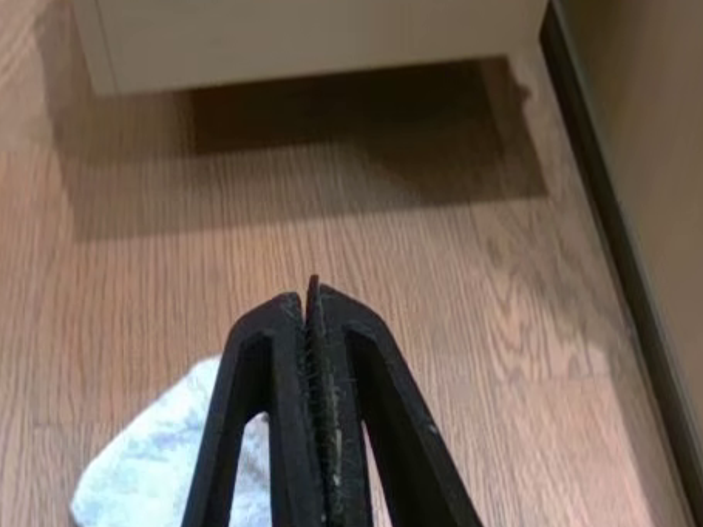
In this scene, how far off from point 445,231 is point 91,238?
314 mm

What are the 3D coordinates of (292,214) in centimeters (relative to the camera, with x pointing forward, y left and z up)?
(90.2, 5.7, 4.5)

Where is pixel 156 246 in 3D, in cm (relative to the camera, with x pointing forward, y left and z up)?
(87.8, 17.7, 1.7)

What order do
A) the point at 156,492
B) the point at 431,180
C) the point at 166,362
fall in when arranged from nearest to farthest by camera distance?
1. the point at 156,492
2. the point at 166,362
3. the point at 431,180

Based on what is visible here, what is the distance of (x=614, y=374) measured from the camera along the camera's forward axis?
0.83 metres

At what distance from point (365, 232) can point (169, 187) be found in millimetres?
186

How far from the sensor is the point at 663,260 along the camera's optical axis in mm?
798

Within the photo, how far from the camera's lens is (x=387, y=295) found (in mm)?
847

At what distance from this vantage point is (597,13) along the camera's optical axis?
0.89 m

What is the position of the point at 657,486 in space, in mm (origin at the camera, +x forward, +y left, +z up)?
(776, -228, -169)

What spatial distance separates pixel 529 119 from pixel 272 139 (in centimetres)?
24.3

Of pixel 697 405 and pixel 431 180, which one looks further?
pixel 431 180

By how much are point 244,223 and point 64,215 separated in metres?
0.17

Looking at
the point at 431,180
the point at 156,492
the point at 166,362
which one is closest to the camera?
the point at 156,492

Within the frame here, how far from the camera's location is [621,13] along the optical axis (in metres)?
0.84

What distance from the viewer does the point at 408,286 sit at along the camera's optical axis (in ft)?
2.81

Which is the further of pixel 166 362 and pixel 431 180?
pixel 431 180

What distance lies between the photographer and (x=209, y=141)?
3.117 ft

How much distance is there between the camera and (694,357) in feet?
2.49

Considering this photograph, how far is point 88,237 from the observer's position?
88.1 centimetres

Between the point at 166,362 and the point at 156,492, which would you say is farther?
the point at 166,362

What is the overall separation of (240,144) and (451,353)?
0.29 meters

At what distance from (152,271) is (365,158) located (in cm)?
22.6
